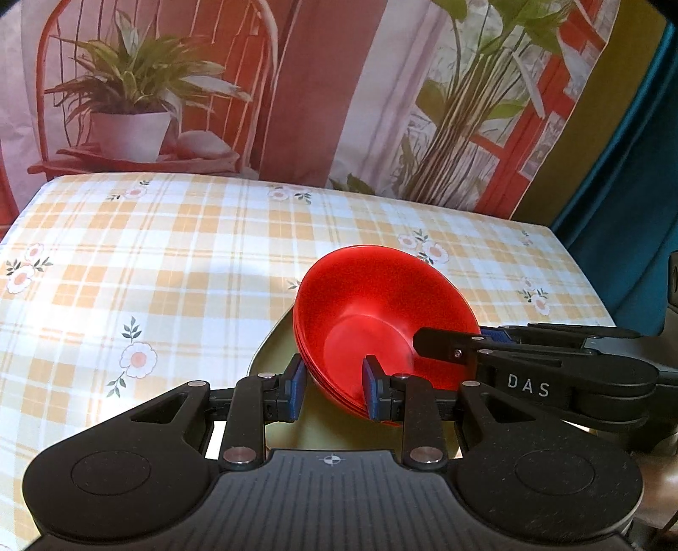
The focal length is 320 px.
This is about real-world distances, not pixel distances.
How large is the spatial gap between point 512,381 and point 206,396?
4.73 inches

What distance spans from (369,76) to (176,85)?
279 mm

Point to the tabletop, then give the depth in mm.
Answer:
(170,263), 280 mm

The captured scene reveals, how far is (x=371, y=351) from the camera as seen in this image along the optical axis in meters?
0.208

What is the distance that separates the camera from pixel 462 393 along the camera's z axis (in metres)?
0.087

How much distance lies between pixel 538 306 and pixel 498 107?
327 millimetres

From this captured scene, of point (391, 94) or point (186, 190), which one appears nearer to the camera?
point (186, 190)

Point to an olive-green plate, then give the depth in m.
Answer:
(280, 352), 0.202 m

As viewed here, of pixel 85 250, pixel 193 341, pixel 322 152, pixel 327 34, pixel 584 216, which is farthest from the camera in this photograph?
pixel 584 216

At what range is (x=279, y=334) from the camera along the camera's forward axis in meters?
0.210

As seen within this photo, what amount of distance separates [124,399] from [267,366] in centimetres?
11.8

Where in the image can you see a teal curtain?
(627, 178)

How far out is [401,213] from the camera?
0.445 m

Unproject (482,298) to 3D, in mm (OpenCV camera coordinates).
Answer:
(188, 16, 364)

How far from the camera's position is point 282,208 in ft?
1.243

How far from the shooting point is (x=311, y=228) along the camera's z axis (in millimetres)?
367

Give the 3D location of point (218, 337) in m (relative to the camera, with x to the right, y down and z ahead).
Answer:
(-0.093, 0.043, 0.246)

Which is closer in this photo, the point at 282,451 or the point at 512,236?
the point at 282,451

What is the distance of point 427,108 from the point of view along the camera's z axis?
0.424 metres

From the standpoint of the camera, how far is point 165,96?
0.354 meters
